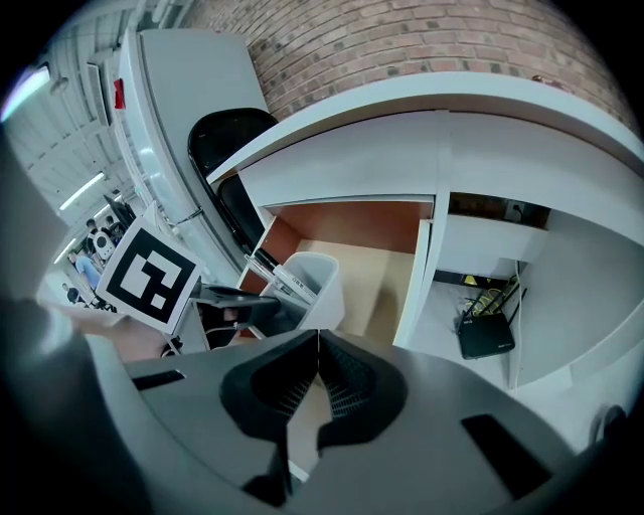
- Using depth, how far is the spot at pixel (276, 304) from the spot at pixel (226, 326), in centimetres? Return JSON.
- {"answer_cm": 7.2}
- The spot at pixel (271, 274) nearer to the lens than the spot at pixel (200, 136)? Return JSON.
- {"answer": true}
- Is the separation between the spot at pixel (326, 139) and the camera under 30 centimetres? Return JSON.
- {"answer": true}
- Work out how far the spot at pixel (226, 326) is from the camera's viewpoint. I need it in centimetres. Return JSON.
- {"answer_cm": 13.6}
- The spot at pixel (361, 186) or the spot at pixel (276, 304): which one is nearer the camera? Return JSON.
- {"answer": "spot at pixel (361, 186)"}
